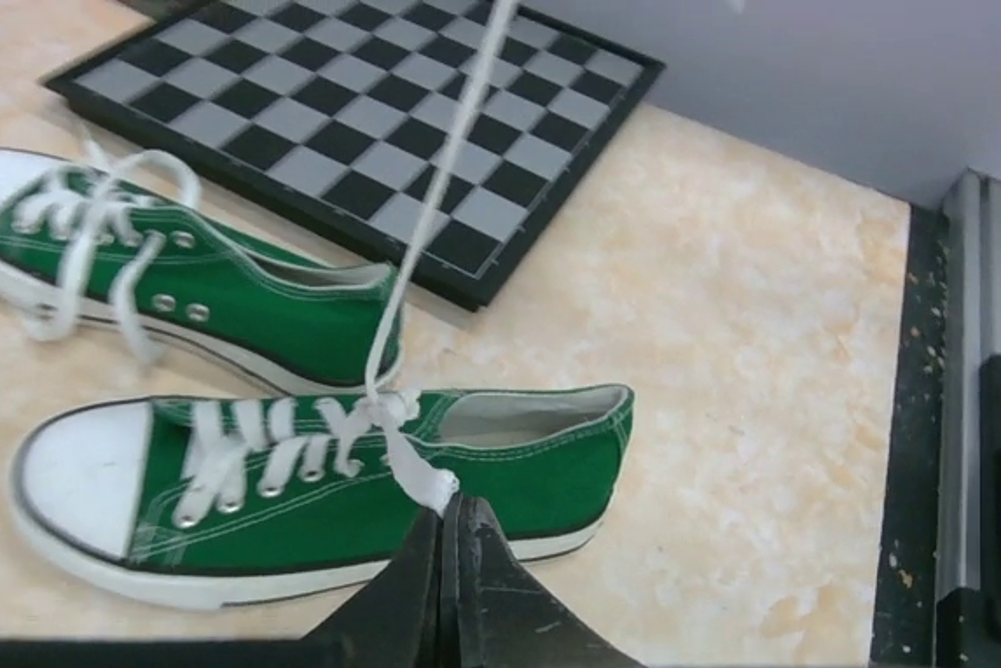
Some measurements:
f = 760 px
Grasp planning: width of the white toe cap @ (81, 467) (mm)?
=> About 51 millimeters across.
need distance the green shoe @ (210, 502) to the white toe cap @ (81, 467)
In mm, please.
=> The distance is about 56 millimeters.
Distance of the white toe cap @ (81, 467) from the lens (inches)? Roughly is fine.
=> The camera is 12 inches from the white toe cap @ (81, 467).
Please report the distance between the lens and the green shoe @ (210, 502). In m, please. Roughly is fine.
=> About 0.30 meters from the camera.
